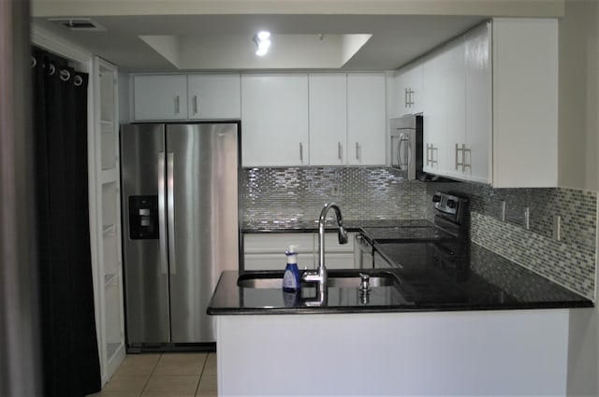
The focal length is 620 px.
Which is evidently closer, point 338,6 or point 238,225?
point 338,6

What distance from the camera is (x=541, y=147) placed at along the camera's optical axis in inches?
116

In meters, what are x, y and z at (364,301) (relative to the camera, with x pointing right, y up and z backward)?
(0.29, -0.46, -2.77)

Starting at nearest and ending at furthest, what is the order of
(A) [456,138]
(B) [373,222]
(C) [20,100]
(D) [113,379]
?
(C) [20,100] → (A) [456,138] → (D) [113,379] → (B) [373,222]

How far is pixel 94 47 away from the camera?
12.4ft

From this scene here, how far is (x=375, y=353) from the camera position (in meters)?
2.74

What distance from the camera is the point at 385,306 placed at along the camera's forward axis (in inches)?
105

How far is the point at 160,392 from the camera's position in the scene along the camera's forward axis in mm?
4160

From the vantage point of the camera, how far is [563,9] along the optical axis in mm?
2842

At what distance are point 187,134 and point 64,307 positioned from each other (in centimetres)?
178

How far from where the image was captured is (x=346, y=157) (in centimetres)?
515

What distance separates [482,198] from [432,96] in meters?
0.75

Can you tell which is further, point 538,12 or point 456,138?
point 456,138

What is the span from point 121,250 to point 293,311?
8.30 feet

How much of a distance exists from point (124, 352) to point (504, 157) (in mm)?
3333

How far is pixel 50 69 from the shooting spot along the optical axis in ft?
11.1

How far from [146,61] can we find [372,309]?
2673 millimetres

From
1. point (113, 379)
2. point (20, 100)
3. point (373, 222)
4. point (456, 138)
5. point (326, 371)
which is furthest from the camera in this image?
point (373, 222)

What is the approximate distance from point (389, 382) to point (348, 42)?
2713mm

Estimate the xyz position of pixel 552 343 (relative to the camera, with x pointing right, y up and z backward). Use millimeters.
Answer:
(1144, -656, -2785)

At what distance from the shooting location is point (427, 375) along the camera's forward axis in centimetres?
275

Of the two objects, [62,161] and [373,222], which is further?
[373,222]

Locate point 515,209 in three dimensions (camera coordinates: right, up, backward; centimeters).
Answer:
(121, -6, -346)
